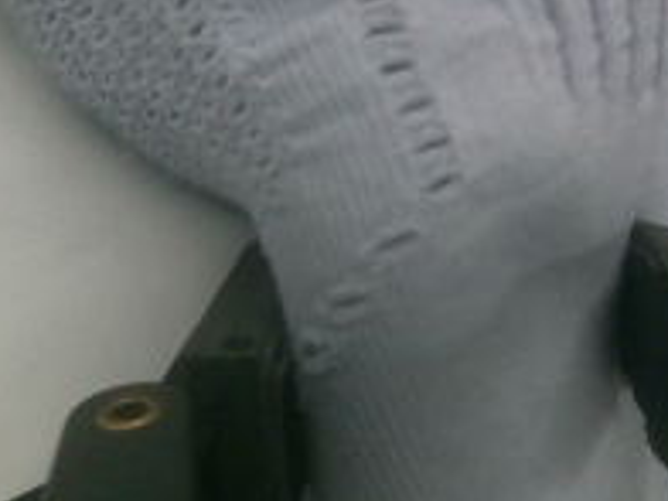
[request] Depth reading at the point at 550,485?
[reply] Roughly 3.5 inches.
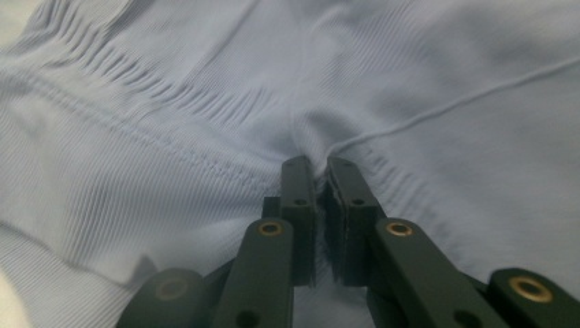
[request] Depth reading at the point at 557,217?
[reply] Roughly 3.7 inches.
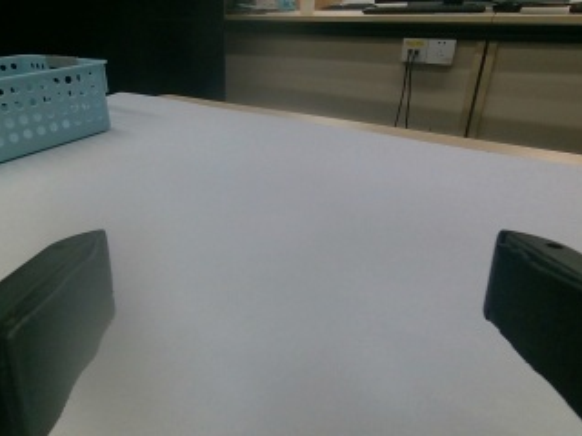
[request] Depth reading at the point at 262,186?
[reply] Roughly 13.5 inches.
